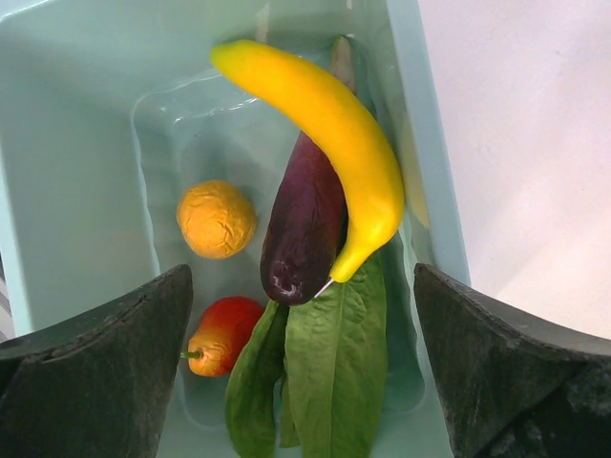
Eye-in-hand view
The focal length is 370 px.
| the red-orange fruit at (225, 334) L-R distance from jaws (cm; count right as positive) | -6 |
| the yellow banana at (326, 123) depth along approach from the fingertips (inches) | 4 |
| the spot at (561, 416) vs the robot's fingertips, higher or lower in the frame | lower |
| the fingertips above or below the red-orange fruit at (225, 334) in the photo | above |
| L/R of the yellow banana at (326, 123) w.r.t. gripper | right |
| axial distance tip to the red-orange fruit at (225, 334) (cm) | 3 |
